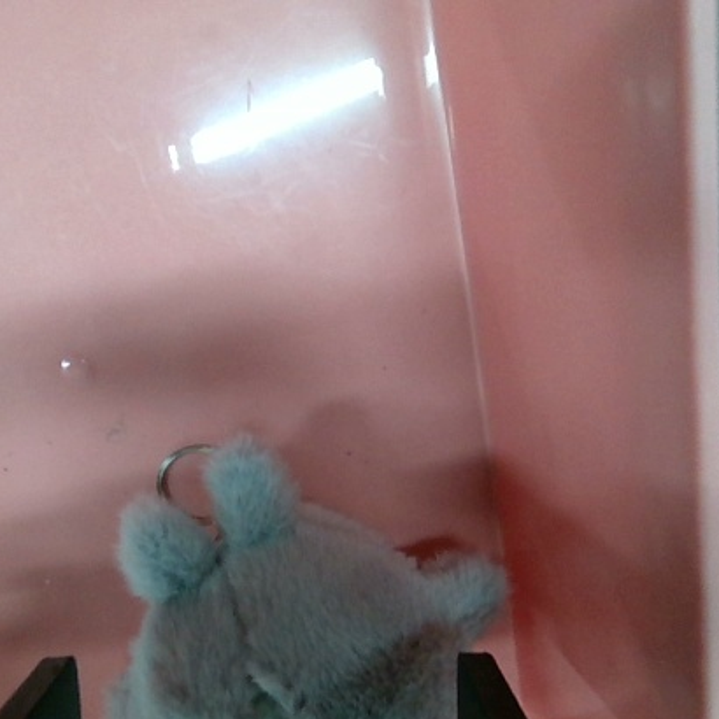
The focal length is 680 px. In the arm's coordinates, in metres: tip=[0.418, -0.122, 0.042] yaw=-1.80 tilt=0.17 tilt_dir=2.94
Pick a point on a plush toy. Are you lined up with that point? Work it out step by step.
Plush toy: pixel (283, 700)
Spot straight below the gripper: (267, 670)
Offset right in the image ≈ 0.004 m
Offset up in the image ≈ 0.007 m (as if seen from straight overhead; perspective puts the point's pixel below the landing spot)
Image right, in the arm's axes = (cos(yaw), sin(yaw)) = (cos(-1.80), sin(-1.80)) = (-0.227, -0.974)
Image up, in the arm's axes = (-sin(yaw), cos(yaw)) = (0.974, -0.227)
Move = offset right · image right + offset up · image up = 0.004 · (-0.227, -0.974) + 0.007 · (0.974, -0.227) = (0.006, -0.005) m
New position = tip + move = (0.418, -0.122) + (0.006, -0.005) = (0.424, -0.127) m
Length of the move = √(0.006² + (-0.005)²) = 0.008 m
Lined up (within 0.02 m)? 0.008 < 0.02, so yes
